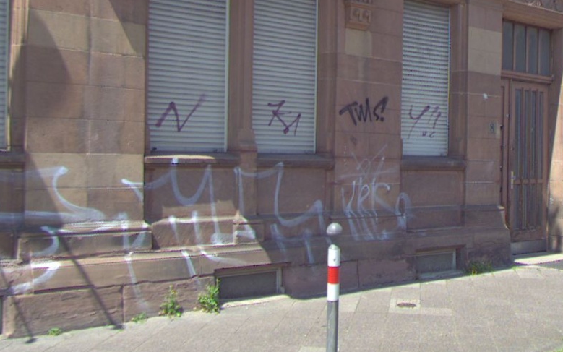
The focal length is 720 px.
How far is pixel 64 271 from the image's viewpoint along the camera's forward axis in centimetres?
605

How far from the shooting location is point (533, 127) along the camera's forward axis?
10.3 metres

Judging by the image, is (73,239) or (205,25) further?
(205,25)

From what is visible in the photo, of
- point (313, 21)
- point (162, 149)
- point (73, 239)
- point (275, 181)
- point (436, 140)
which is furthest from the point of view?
point (436, 140)

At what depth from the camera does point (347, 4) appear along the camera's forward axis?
7766 millimetres

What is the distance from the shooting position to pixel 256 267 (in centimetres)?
720

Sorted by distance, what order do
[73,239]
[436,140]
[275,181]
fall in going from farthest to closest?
[436,140]
[275,181]
[73,239]

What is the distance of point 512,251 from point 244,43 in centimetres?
463

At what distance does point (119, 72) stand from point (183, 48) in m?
0.84

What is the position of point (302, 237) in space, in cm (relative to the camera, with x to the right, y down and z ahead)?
(23, 62, 749)

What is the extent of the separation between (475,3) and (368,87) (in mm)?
2149

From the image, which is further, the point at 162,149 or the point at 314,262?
the point at 314,262

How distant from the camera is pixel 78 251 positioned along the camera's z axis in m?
6.17

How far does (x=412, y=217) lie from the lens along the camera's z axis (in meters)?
8.46

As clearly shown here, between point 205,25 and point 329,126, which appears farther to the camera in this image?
point 329,126

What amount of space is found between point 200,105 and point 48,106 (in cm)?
154

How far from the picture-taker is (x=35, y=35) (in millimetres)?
5992

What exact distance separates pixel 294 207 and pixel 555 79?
5.26 metres

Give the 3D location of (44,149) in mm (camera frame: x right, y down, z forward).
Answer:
(-1903, -204, 6054)

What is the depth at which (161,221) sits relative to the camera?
21.8 feet

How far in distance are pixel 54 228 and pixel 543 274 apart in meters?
5.62

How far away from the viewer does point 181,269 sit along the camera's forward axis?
659cm

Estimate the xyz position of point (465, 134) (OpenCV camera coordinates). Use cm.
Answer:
(238, -51, 903)
